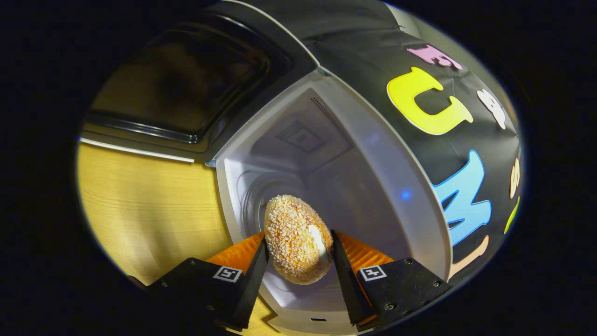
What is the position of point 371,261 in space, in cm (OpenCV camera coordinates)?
(5.1, 7.1, 7.7)

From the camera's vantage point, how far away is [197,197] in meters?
0.191

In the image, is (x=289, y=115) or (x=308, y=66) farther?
(x=289, y=115)

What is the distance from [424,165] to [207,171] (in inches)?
23.69

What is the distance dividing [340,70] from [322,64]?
0.311 ft

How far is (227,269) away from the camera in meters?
0.062

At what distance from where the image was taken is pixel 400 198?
3.35 inches

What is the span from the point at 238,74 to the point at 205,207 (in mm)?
210

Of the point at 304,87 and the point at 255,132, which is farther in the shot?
the point at 255,132

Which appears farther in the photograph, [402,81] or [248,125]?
[402,81]

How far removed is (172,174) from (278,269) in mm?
211

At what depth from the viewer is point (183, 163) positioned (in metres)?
0.196

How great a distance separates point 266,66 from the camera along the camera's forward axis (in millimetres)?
114

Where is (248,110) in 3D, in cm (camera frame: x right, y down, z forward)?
(-6.1, -8.3, 16.1)

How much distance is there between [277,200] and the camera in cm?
13.2

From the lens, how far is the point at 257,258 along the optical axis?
88 mm

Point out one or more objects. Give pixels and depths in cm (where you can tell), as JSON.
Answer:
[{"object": "microwave door", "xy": [182, 79]}, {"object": "food", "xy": [297, 239], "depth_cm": 10.6}, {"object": "round turntable", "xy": [254, 198]}, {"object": "wooden counter", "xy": [140, 210]}]

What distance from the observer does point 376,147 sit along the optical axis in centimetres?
9.8
